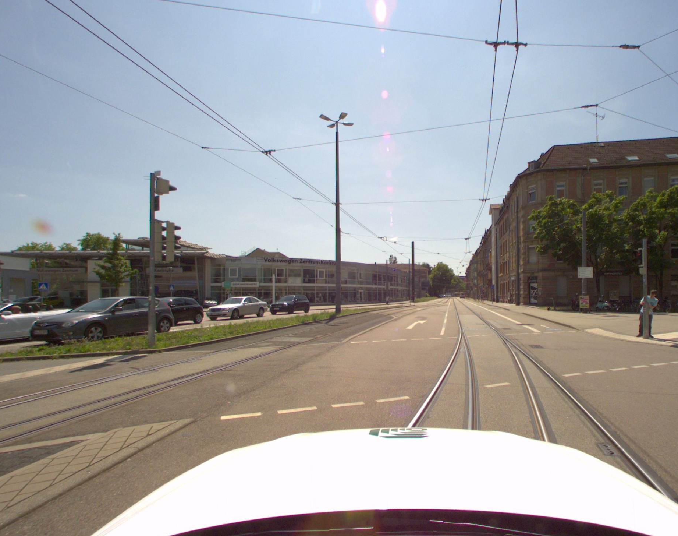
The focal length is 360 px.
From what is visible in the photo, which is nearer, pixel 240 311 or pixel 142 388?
pixel 142 388

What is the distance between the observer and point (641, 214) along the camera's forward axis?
29853mm

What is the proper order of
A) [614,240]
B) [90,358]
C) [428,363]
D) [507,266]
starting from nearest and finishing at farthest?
[428,363]
[90,358]
[614,240]
[507,266]

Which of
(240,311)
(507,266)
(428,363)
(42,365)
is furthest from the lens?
(507,266)

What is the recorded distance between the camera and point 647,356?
26.2 ft

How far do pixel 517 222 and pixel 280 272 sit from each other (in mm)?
37032

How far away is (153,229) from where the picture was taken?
34.9ft

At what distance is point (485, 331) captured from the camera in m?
14.4

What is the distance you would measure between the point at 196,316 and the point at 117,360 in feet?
39.7

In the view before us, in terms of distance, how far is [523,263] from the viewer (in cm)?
3975

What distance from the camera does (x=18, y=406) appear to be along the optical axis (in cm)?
560

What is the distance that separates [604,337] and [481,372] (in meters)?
9.33

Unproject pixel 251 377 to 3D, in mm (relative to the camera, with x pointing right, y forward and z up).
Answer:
(-1541, 6685, -1984)

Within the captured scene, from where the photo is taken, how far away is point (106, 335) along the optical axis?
12910 millimetres

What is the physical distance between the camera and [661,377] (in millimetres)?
5696

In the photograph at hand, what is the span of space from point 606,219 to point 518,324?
871 inches

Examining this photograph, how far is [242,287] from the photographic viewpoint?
5443 centimetres

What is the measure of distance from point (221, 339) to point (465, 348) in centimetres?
784

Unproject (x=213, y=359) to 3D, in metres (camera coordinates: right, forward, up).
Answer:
(-2.93, 9.00, -2.19)

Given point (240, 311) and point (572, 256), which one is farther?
point (572, 256)

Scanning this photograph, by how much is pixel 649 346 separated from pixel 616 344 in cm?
91

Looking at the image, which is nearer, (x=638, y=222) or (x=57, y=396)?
(x=57, y=396)

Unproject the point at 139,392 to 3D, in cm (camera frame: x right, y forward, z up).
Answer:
(-307, 605, -195)
